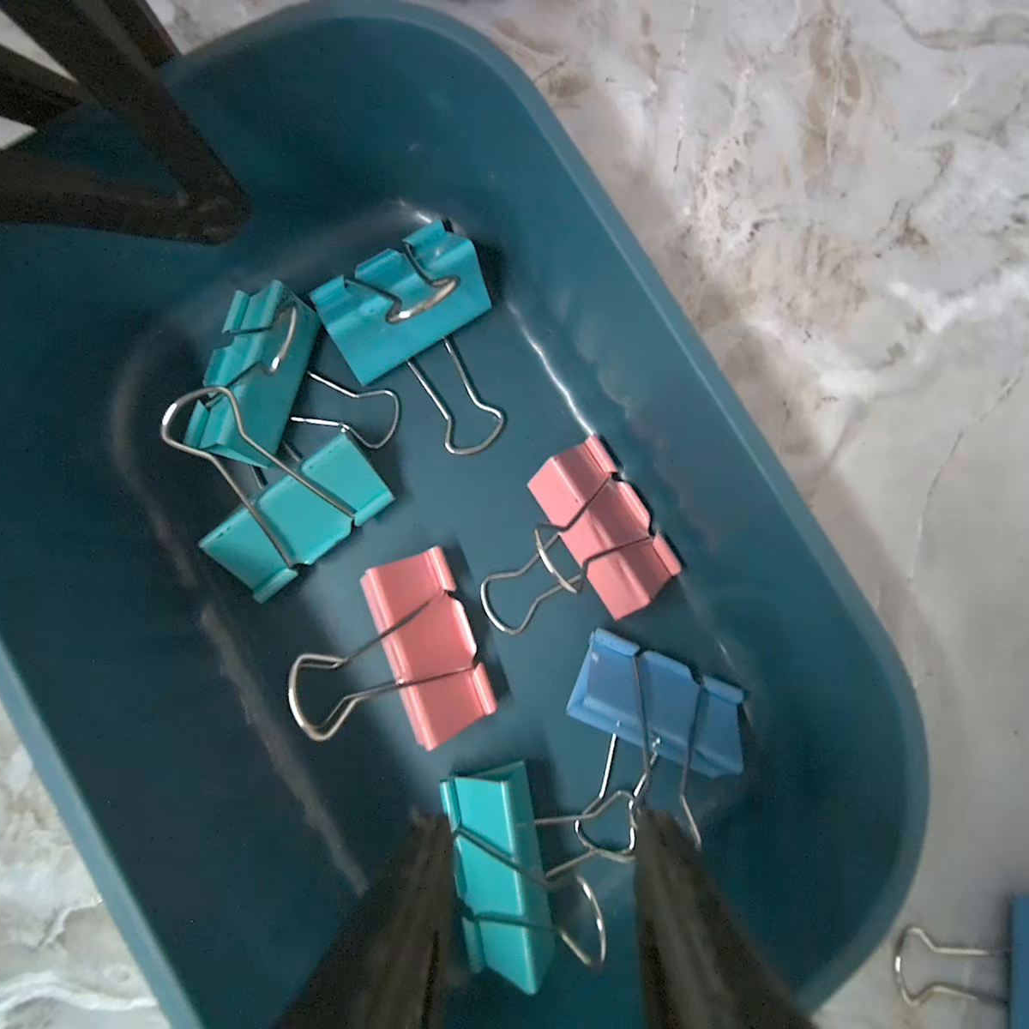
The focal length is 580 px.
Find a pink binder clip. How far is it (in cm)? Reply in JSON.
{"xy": [416, 609], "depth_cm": 17.3}
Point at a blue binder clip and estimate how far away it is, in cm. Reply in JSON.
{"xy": [394, 309], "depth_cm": 17.7}
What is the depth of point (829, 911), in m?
0.136
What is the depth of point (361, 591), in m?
0.186
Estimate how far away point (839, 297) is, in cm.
21.5
